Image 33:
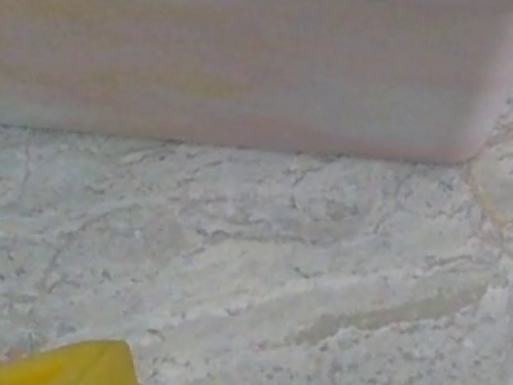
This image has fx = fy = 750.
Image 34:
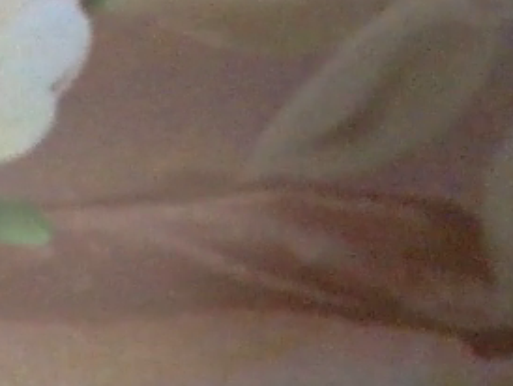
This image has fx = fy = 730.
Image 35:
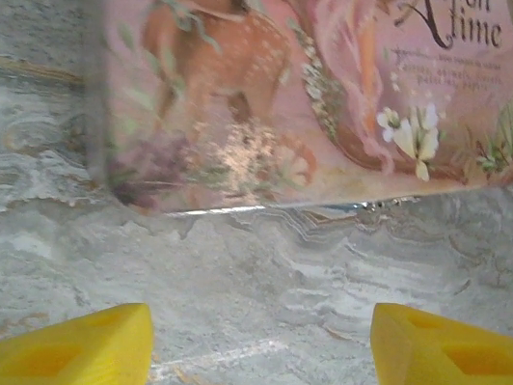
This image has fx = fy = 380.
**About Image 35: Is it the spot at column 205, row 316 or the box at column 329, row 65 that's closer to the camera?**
the box at column 329, row 65

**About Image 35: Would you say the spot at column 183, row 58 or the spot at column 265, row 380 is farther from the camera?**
the spot at column 265, row 380

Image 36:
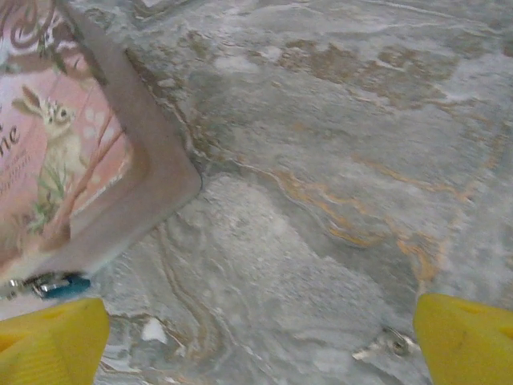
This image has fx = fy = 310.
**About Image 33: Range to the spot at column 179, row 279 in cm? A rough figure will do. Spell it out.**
nineteen centimetres

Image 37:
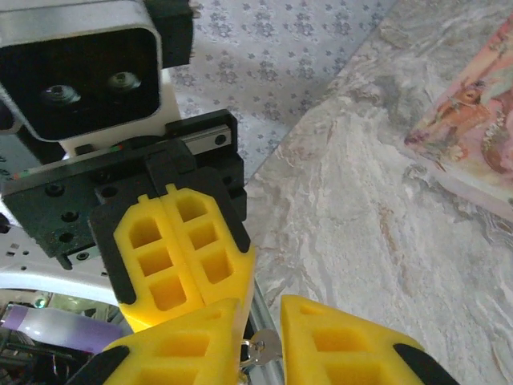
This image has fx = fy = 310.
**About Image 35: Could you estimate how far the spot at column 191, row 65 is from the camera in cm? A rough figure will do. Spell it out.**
eleven centimetres

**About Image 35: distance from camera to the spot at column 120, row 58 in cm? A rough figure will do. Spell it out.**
ten centimetres

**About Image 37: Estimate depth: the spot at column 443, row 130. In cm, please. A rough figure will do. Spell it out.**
twenty-eight centimetres

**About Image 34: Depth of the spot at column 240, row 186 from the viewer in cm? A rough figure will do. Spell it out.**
five centimetres

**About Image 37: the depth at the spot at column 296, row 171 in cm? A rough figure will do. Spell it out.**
fifty-seven centimetres

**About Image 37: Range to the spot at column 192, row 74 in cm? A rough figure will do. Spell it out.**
sixty-two centimetres

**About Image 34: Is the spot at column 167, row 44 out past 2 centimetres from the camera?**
yes

